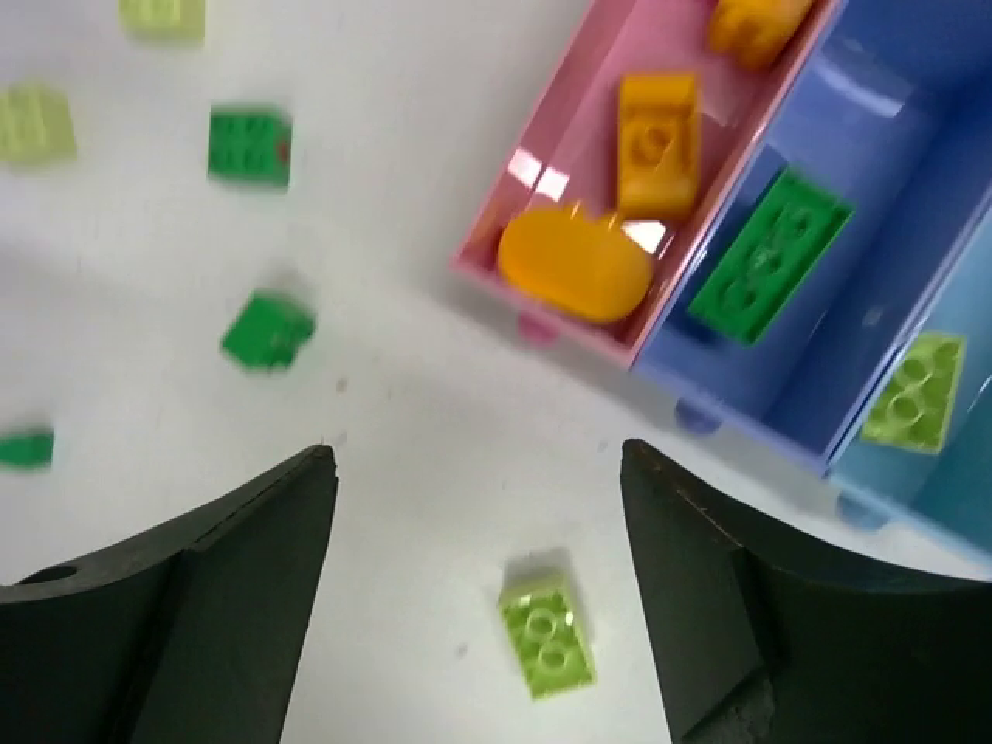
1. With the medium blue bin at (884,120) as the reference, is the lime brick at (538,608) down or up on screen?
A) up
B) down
B
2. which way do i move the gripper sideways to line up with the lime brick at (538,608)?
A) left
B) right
B
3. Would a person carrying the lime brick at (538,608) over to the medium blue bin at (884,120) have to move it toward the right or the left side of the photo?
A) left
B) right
B
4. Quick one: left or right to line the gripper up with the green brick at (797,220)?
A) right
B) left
A
